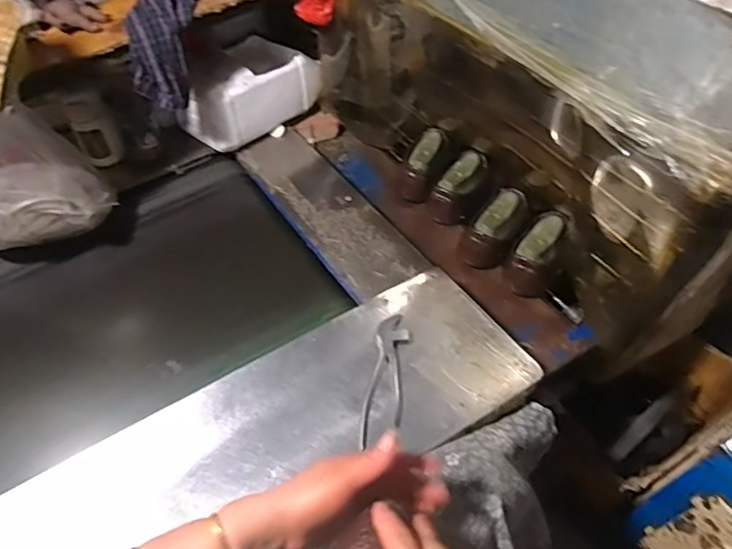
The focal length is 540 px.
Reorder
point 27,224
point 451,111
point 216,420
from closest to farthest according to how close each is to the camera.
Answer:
1. point 216,420
2. point 27,224
3. point 451,111

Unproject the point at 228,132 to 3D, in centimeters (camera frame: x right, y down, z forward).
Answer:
(-25.2, -25.9, 97.9)

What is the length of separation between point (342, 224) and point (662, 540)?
2.570 ft

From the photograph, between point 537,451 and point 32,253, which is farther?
point 32,253

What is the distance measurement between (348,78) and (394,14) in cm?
19.6

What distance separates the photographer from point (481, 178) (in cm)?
102.5

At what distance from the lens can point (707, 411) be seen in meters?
1.206

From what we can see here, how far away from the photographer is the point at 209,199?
0.997 metres

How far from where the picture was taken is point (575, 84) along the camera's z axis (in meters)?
0.615

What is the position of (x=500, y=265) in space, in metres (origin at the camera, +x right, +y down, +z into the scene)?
(0.221, -0.014, 0.915)

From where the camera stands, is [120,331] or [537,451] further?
[120,331]

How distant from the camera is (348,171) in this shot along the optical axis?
1.102 m

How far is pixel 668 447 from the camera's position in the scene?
112.9cm

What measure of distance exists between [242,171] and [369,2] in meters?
0.373

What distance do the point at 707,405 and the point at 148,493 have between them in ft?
3.752

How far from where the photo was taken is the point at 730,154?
51.8 centimetres

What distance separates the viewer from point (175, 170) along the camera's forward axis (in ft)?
3.324

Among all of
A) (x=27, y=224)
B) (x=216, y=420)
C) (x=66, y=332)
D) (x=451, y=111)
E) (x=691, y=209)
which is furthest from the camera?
(x=451, y=111)

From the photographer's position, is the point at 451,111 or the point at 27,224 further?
the point at 451,111

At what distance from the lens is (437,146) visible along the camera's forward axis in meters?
1.023

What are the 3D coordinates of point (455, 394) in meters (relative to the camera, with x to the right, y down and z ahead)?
(0.113, 0.152, 0.696)

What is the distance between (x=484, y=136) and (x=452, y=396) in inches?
20.91

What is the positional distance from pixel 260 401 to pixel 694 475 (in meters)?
0.684
